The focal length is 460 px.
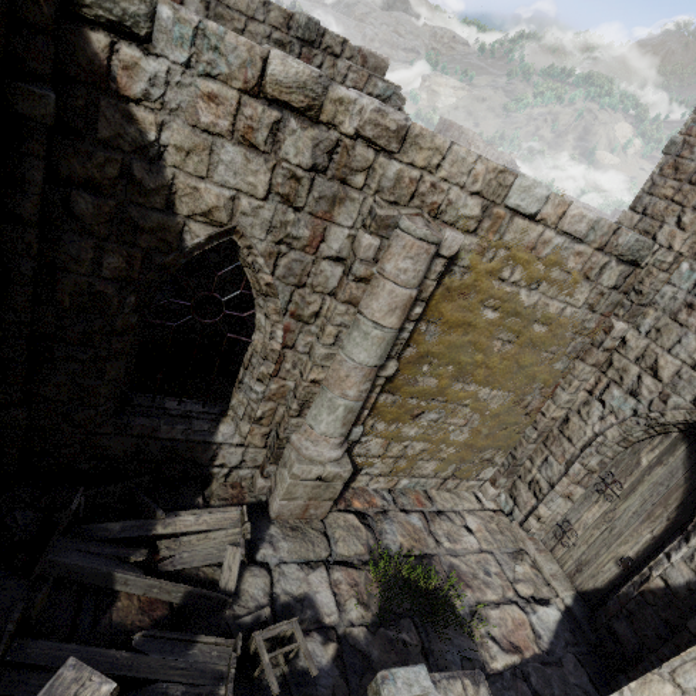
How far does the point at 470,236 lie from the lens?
6.34m

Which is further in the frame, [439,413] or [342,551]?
[439,413]

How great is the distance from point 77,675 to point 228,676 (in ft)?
5.87

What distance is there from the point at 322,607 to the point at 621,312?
6.94 meters

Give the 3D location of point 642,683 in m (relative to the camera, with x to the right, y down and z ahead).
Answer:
(3.59, 4.09, 5.55)

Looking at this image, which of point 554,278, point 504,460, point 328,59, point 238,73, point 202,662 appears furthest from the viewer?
point 504,460

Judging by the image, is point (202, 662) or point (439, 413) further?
point (439, 413)

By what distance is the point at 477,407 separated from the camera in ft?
27.9

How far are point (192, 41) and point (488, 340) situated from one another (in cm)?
574

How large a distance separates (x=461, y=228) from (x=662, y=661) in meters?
6.87

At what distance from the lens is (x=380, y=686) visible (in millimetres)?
3744

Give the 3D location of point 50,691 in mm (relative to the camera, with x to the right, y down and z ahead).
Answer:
(-2218, 2554, 3373)

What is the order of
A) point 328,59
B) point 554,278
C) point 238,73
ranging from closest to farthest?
1. point 238,73
2. point 554,278
3. point 328,59

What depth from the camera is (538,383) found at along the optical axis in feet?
28.6

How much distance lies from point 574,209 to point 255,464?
6.27 meters

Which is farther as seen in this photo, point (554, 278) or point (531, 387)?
point (531, 387)

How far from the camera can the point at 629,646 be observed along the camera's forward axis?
7.33 meters

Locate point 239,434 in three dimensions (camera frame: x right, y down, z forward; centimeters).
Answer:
(-170, 136, 712)

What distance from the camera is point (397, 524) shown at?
8328 mm

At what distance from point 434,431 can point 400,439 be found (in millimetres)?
710

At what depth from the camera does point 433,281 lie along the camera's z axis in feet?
20.6

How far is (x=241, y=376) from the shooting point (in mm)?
6834

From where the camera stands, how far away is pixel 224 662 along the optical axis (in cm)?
503
